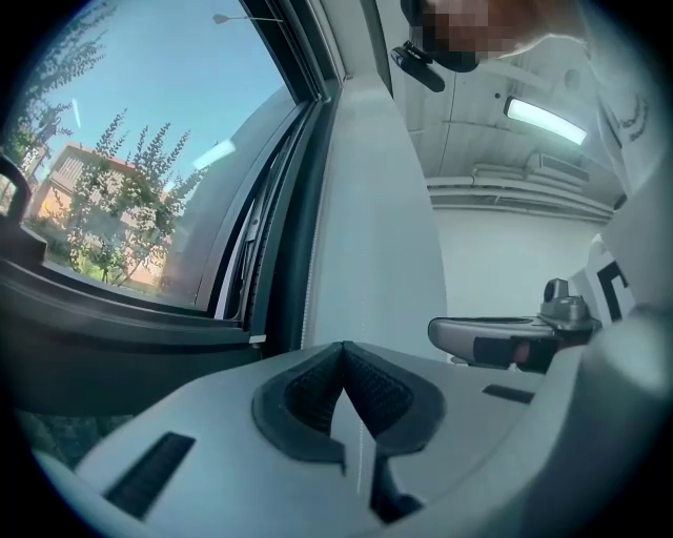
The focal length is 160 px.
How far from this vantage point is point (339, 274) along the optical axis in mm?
266

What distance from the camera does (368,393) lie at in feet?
0.258

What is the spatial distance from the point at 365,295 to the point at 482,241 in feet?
7.107

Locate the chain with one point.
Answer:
[361, 449]

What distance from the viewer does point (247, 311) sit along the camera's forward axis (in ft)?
0.670

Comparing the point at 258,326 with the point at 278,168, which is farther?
the point at 278,168

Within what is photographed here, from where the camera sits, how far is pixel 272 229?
240 mm

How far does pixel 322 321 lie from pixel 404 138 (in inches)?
18.69

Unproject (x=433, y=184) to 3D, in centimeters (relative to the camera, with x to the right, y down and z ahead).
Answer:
(103.5, -91.0, 145.5)

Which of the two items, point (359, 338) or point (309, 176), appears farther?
point (309, 176)

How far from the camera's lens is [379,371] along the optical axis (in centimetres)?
7.2

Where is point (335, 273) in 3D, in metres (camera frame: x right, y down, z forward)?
(-0.004, 0.010, 0.269)

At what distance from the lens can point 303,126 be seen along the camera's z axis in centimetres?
33.8

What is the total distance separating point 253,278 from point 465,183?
2.071 metres

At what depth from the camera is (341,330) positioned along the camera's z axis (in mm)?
237

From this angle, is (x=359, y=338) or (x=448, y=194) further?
(x=448, y=194)

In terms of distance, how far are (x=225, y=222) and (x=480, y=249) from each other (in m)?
2.280

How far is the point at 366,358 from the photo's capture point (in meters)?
0.083
